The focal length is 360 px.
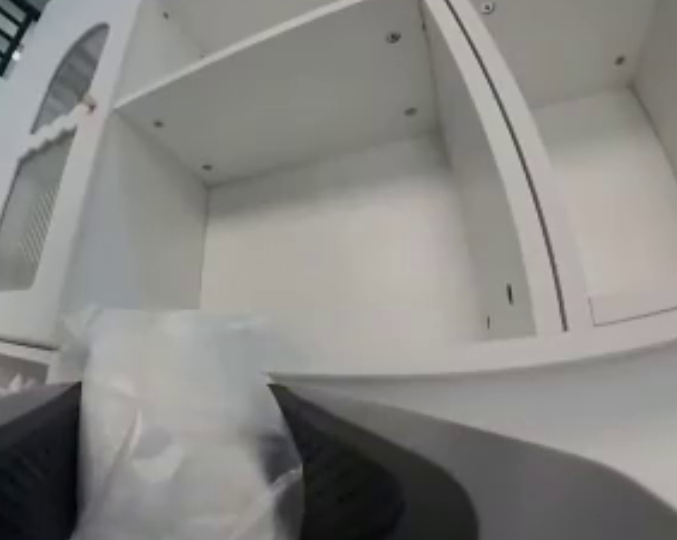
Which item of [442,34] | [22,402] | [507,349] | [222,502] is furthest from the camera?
[442,34]

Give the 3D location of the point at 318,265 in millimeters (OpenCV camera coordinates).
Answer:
(-27, -6, 517)

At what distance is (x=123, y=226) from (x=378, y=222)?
336 millimetres

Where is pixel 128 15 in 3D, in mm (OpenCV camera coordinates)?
(-314, -421, 431)

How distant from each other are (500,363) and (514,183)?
105 mm

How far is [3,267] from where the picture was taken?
0.347 metres

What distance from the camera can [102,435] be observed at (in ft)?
0.281

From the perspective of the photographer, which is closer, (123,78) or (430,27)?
(430,27)

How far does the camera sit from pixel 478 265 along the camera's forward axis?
0.423 m

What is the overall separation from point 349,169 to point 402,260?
155mm

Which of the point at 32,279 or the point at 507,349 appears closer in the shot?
the point at 507,349

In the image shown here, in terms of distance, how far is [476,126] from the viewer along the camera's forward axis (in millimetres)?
274

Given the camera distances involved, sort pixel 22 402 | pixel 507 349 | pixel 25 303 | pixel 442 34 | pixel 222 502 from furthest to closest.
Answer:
pixel 25 303 → pixel 442 34 → pixel 507 349 → pixel 222 502 → pixel 22 402

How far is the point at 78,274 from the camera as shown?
32.0 cm

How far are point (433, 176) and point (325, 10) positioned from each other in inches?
10.33

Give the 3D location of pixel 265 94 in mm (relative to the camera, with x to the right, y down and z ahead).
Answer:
(-78, -212, 408)

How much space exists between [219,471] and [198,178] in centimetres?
55.7

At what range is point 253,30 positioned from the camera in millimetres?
613

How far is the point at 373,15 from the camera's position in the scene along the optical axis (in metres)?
0.326

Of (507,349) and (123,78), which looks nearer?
(507,349)

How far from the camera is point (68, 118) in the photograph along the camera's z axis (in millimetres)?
390

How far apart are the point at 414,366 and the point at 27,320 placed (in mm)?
375

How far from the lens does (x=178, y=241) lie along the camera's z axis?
1.660ft
